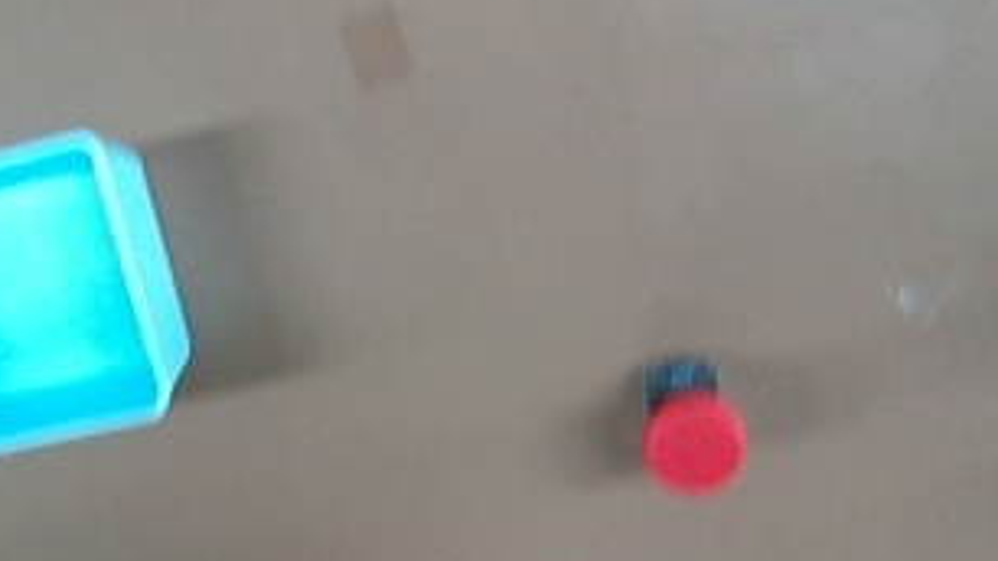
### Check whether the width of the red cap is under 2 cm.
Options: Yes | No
No

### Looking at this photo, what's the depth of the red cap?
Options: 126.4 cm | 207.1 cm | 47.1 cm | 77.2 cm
47.1 cm

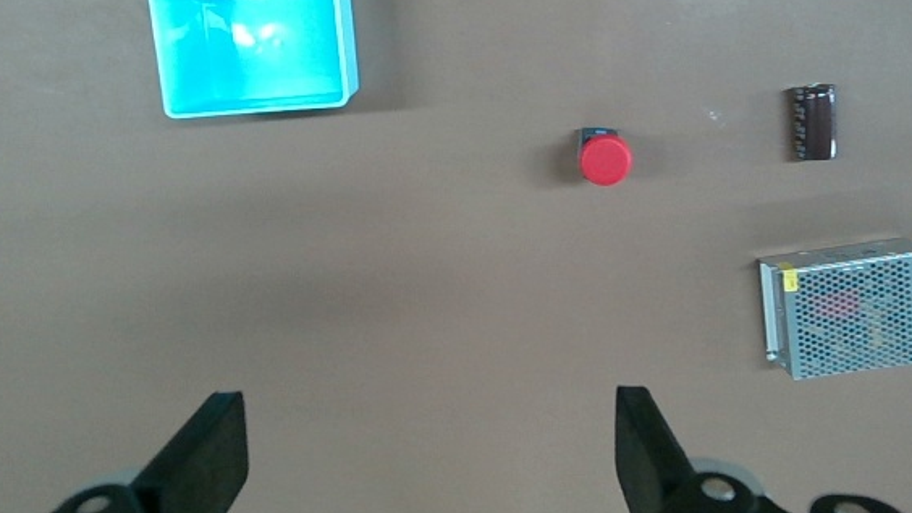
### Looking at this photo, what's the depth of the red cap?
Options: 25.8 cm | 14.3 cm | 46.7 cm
46.7 cm

